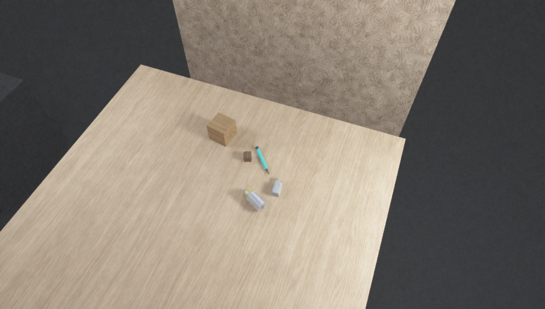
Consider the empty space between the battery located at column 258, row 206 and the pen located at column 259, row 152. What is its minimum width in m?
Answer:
0.071 metres
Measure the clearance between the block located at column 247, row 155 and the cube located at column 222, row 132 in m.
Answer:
0.065 metres
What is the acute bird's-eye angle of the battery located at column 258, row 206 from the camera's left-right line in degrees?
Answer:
48°
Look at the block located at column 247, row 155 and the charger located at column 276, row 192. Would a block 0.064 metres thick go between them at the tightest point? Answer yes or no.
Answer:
yes
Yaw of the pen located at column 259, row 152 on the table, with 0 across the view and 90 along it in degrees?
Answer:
69°
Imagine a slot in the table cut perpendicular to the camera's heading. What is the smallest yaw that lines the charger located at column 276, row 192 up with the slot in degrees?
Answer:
76°
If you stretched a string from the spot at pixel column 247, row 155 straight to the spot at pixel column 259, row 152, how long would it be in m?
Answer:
0.042 metres
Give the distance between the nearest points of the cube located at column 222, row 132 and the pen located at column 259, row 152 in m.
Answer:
0.079 metres
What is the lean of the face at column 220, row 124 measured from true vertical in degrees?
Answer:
90°
